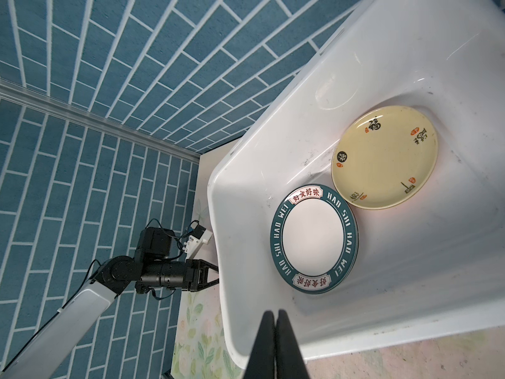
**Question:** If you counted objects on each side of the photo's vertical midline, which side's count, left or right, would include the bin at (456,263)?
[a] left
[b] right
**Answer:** b

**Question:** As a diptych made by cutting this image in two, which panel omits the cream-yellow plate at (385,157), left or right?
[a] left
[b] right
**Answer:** a

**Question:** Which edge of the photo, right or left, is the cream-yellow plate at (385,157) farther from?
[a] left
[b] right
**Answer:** a

